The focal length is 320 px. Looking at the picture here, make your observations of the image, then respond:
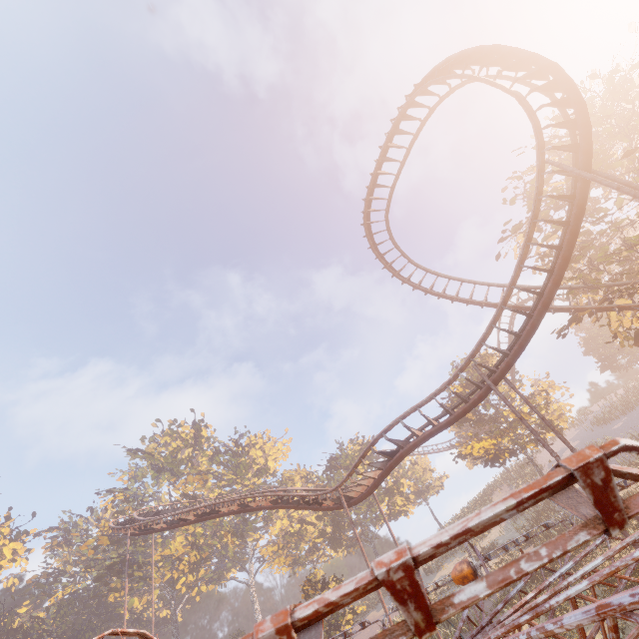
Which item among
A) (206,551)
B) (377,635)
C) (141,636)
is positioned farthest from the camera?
(206,551)

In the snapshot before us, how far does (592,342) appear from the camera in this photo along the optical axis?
166 ft

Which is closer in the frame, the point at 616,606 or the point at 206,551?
the point at 616,606

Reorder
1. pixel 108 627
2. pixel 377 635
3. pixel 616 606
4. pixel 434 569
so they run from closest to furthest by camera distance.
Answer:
pixel 377 635
pixel 616 606
pixel 434 569
pixel 108 627

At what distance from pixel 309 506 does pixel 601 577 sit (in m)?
20.5

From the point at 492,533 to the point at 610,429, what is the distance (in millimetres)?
21551

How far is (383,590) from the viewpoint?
49562mm

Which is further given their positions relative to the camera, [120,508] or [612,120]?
[120,508]

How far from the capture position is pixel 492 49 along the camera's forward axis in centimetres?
1296

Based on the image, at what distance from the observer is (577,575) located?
367 centimetres

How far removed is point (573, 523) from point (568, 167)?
10.7m

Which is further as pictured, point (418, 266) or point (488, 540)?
point (488, 540)

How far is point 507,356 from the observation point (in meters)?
13.0

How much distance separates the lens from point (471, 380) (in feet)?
44.1

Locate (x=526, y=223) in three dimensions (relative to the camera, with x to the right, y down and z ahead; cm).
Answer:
(1404, -653, 2166)

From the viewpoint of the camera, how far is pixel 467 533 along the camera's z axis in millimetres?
731

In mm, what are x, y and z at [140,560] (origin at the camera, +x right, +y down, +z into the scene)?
(-24453, 32900, 43594)

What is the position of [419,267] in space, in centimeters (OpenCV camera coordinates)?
(725, -379, 2309)

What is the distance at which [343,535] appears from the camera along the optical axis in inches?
1695

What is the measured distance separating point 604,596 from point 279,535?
45.4 metres

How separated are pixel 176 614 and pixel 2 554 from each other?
26953 millimetres

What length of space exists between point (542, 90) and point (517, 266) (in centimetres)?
630

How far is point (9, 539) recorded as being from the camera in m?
50.2
